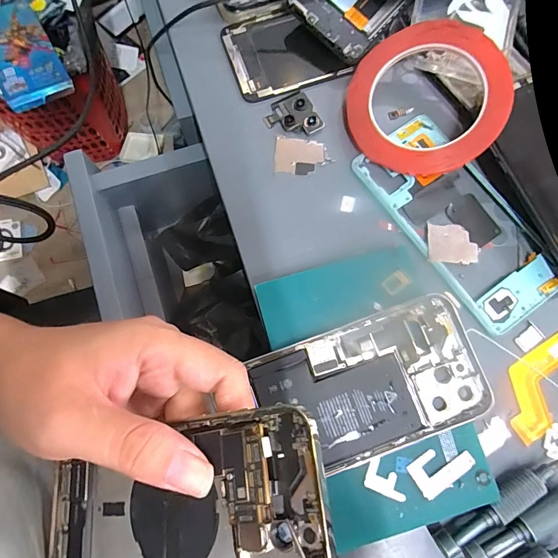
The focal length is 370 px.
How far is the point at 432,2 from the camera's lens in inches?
11.69

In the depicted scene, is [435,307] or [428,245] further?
[428,245]

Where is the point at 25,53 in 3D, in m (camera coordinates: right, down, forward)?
(-0.466, -0.414, 0.686)

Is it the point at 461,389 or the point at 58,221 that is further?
the point at 58,221

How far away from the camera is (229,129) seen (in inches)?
11.57

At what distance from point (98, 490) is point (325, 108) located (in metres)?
0.294

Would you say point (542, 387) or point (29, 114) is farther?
point (29, 114)

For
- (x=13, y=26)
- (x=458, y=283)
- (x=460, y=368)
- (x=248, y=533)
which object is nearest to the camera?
(x=248, y=533)

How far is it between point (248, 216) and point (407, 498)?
0.210 metres

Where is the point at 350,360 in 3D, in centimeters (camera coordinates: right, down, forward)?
(4.4, 5.1, 23.1)

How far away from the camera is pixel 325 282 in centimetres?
24.9

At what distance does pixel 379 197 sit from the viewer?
0.276 meters

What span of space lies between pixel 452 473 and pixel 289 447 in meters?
0.125

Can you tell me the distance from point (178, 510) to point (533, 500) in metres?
0.208

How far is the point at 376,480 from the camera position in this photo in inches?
8.72

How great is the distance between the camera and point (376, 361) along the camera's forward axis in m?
0.231

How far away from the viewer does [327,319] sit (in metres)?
0.242

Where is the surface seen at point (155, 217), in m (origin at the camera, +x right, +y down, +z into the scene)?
(-0.136, -0.068, 0.411)

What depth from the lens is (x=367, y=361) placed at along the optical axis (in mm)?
230

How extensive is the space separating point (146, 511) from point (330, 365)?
0.407ft

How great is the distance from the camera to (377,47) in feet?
0.923

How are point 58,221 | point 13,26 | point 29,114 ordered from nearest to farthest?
point 13,26 → point 29,114 → point 58,221

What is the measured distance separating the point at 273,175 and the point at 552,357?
0.765 feet
